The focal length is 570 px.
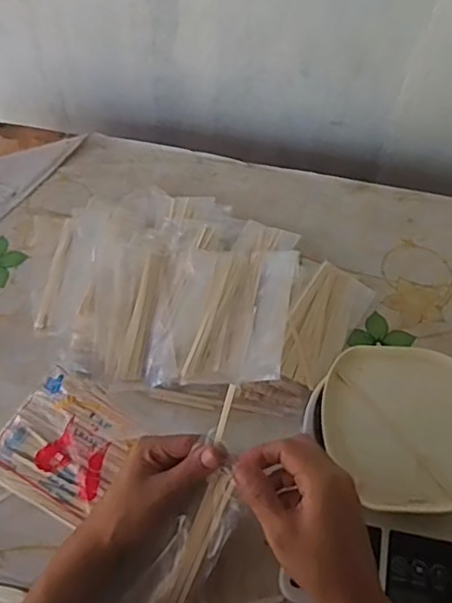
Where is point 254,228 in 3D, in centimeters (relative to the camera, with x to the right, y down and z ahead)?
(3.8, -8.9, 68.3)

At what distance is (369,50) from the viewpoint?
0.798 meters

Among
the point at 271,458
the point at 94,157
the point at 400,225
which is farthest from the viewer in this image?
the point at 94,157

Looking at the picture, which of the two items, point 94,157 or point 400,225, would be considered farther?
point 94,157

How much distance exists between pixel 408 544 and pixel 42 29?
2.973ft

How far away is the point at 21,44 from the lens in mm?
966

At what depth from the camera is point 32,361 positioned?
1.988 feet

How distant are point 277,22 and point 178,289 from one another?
440mm

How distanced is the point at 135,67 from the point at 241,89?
0.179 m

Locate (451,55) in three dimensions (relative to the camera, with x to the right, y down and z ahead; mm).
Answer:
(322, -349, 776)

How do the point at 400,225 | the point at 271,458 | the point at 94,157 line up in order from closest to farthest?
the point at 271,458
the point at 400,225
the point at 94,157

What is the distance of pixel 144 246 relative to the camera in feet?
2.152

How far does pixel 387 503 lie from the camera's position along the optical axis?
0.471 m

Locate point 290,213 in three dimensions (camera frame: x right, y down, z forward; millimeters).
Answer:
(82, -110, 696)

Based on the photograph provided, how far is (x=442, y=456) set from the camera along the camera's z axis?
484 mm

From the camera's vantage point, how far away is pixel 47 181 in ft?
2.500

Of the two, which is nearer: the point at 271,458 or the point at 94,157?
the point at 271,458

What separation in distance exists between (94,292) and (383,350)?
1.013ft

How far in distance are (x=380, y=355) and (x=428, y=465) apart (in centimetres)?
10.4

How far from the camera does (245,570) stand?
1.577 feet

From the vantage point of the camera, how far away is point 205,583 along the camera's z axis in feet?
1.537

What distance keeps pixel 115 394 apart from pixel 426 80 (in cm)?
63.0
